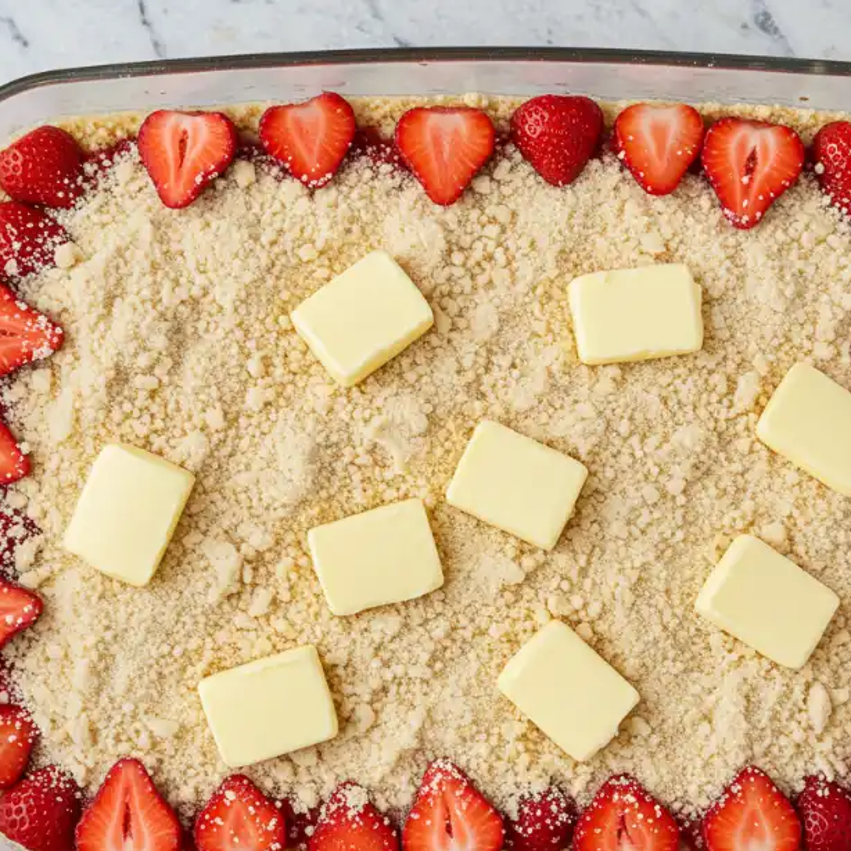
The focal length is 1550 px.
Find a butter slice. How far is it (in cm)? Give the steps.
Location: (128, 513)
Edge pixels: (103, 571), (151, 453)
Apparent size = sqrt((151 - 103)^2 + (571 - 453)^2) = 127 px
Physical size ≈ 3.6 cm
Depth = focal length * physical size / apparent size = 1550 * 3.6 / 127 = 43.9 cm
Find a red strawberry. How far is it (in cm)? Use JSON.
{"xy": [449, 822], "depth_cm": 44.2}
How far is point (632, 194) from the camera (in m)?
0.451
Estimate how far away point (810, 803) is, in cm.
44.8
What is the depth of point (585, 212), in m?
0.450
